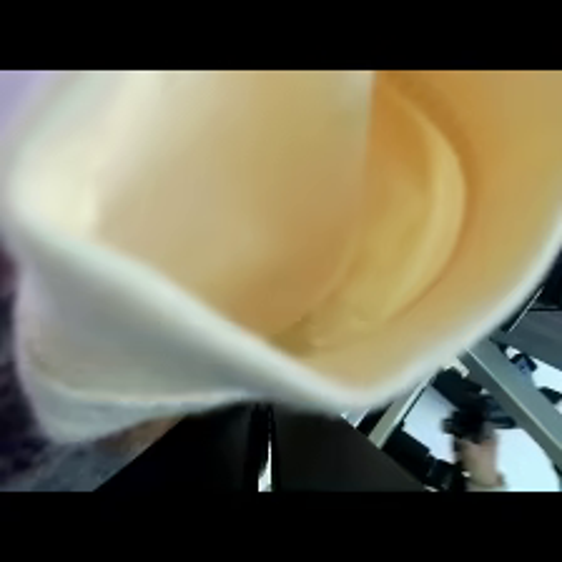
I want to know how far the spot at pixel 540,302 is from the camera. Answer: Approx. 62.8 cm
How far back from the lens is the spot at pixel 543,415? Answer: Approx. 45.5 cm
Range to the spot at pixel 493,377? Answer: Approx. 46.6 cm
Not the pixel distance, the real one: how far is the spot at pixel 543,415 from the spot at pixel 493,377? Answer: Approx. 4.5 cm
